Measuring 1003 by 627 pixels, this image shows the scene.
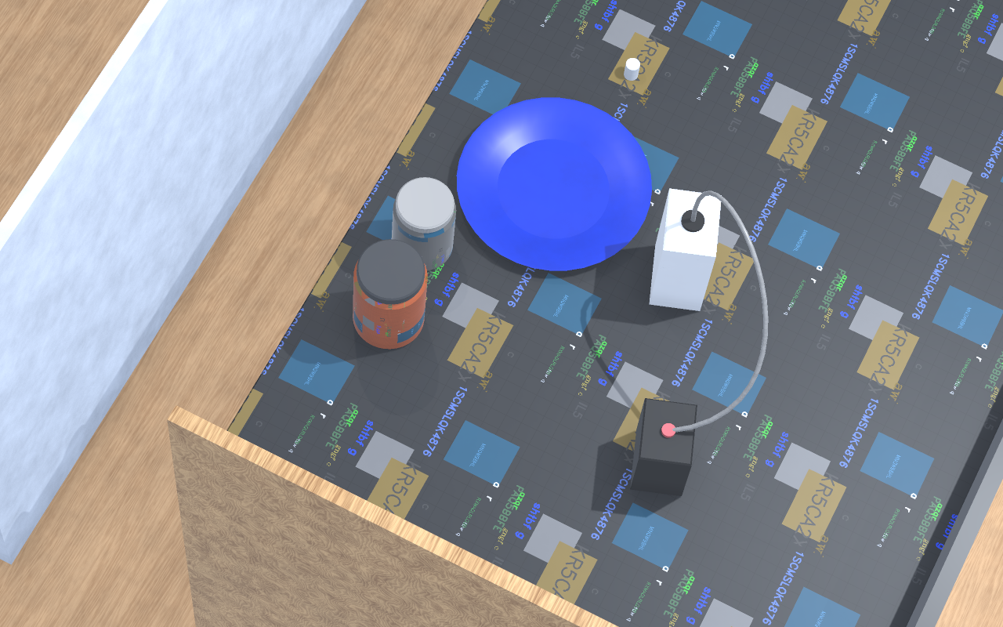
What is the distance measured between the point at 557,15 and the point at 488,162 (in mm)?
248

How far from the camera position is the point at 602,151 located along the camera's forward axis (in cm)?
347.8

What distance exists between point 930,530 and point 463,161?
753 mm

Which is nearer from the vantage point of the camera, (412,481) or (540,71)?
(412,481)

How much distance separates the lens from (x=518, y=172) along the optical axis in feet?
11.360

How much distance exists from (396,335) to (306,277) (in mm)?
830

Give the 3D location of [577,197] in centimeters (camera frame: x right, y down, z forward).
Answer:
(9.8, -15.0, 345.2)

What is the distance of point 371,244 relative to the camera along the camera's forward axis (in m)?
3.254

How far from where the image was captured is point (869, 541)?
3.279m

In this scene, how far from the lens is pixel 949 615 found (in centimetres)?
394.5

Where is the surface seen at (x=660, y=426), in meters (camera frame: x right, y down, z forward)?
(0.191, 0.136, 3.215)

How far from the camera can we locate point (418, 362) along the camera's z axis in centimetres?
334.5

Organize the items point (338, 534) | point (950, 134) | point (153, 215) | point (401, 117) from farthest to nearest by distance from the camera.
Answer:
point (401, 117) > point (153, 215) > point (950, 134) > point (338, 534)

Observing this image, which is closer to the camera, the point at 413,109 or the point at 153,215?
the point at 153,215

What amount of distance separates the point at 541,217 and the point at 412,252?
0.249 metres

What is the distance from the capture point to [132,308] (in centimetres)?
387.6

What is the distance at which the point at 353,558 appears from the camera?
10.286ft
